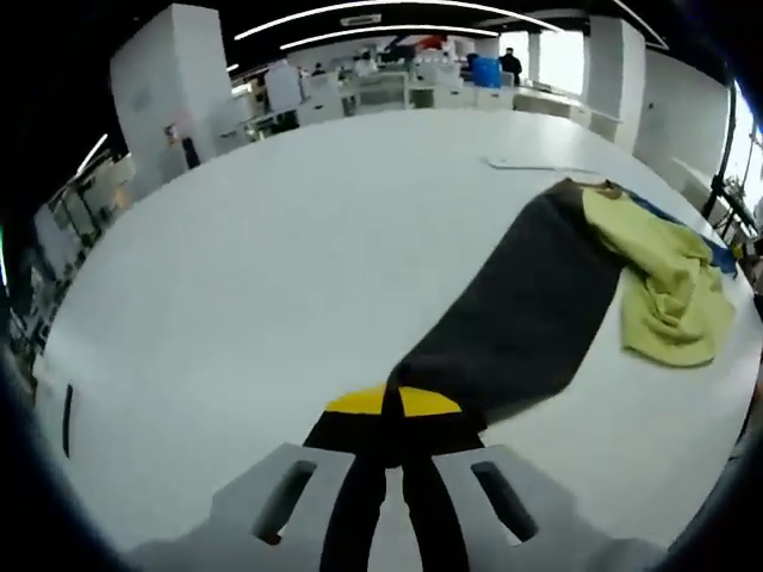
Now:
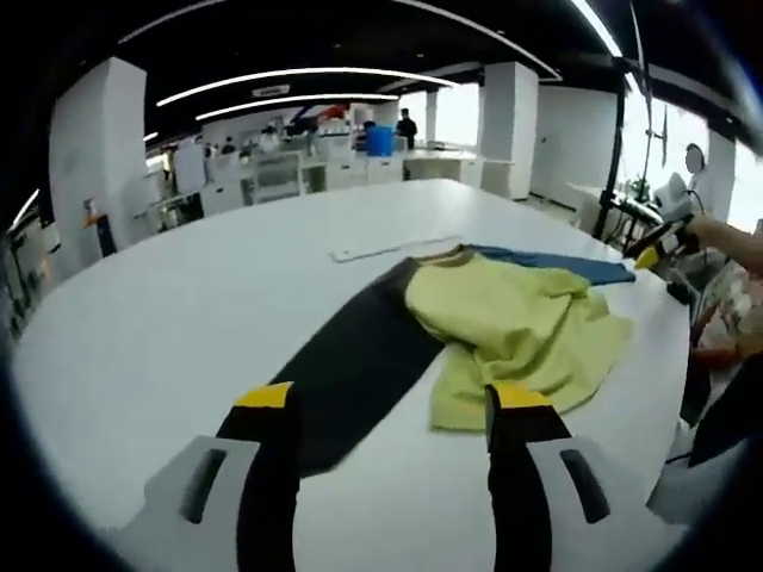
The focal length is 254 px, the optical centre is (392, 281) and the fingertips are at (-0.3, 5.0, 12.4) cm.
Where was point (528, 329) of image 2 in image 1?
[687, 272]
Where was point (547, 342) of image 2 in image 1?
[691, 294]
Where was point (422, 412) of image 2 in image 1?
[616, 330]
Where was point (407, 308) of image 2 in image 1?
[588, 223]
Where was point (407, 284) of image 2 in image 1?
[581, 201]
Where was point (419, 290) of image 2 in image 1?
[593, 209]
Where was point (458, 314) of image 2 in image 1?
[633, 240]
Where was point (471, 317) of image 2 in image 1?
[645, 247]
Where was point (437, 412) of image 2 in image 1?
[627, 331]
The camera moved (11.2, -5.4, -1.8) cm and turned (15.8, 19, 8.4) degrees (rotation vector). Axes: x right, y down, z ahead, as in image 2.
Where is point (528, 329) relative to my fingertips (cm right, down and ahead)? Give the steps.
In image 1: (687, 272)
Lens distortion: too large to triangulate
Estimated depth ≈ 23.1 cm
Right of the camera ≈ 14.1 cm
Down from the camera ≈ 4.9 cm
Offset = (right, down, depth) - fingertips = (14.1, 4.9, 23.1) - (-0.3, 5.0, 12.4) = (14.4, -0.1, 10.7) cm
Between the fingers? no
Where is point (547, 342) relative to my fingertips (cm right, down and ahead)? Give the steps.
In image 1: (691, 294)
Lens distortion: too large to triangulate
Estimated depth ≈ 25.3 cm
Right of the camera ≈ 18.4 cm
Down from the camera ≈ 7.2 cm
Offset = (right, down, depth) - fingertips = (18.4, 7.2, 25.3) - (-0.3, 5.0, 12.4) = (18.7, 2.2, 12.9) cm
Between the fingers? no
